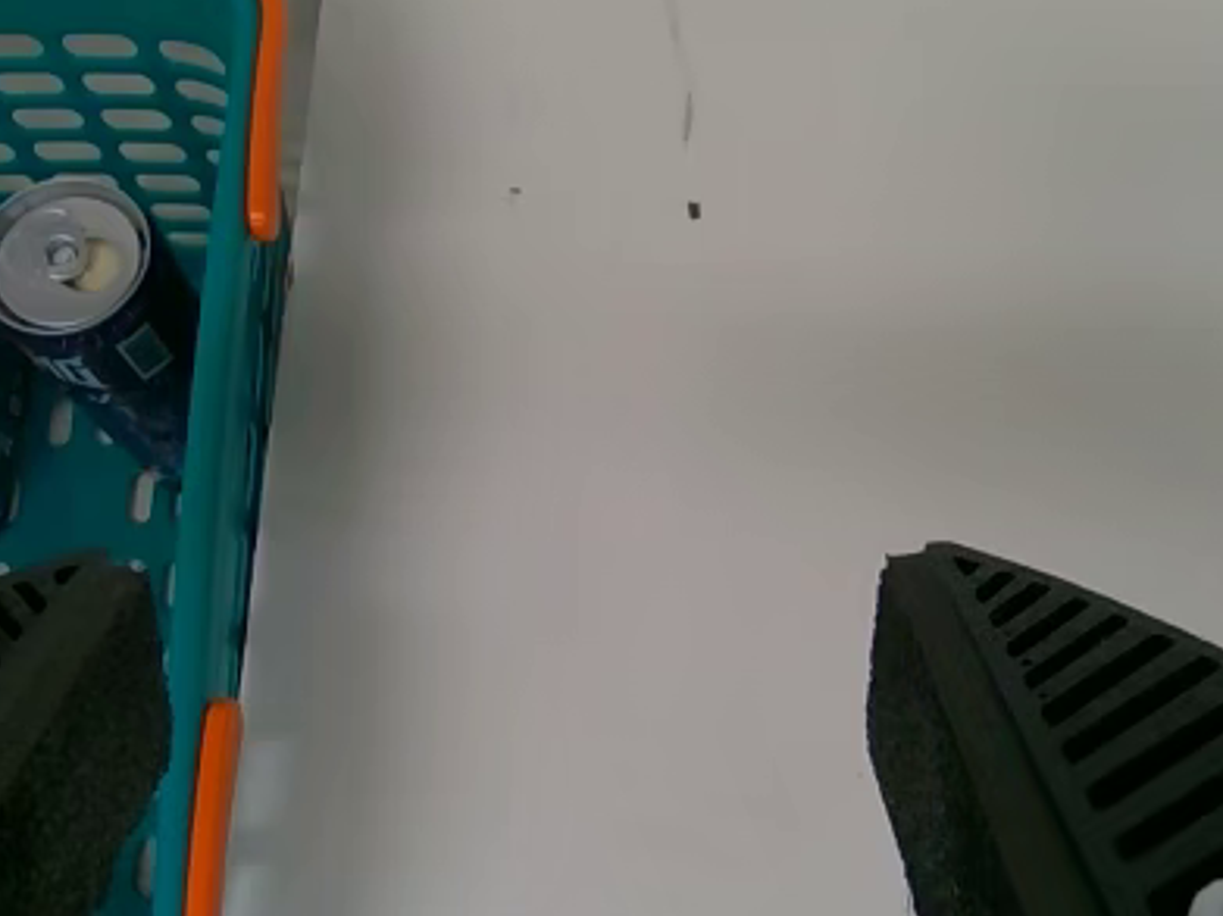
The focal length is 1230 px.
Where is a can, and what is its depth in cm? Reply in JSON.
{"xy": [76, 273], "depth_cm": 37.0}
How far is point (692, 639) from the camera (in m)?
0.347
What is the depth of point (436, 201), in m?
0.393
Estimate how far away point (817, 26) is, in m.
0.416
